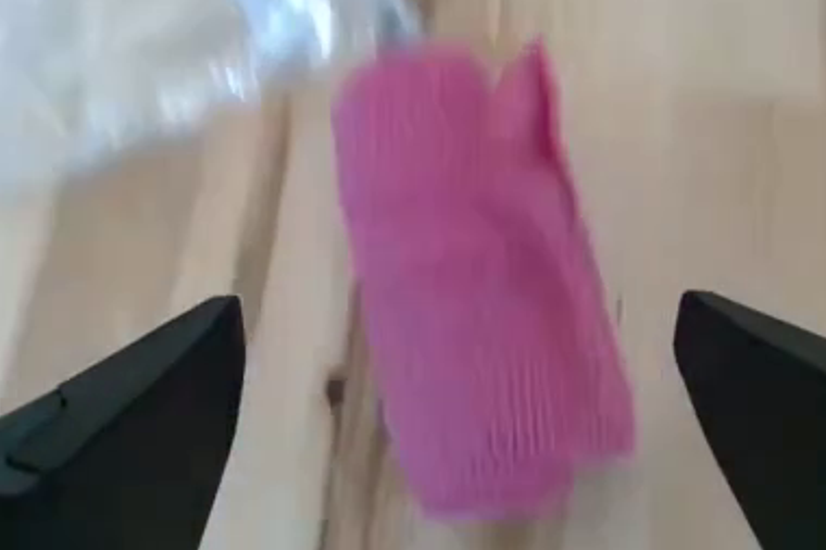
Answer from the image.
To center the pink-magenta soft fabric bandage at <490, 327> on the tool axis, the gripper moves 0.009 m right and 0.020 m down.
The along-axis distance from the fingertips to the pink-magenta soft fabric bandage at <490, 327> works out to 0.037 m.
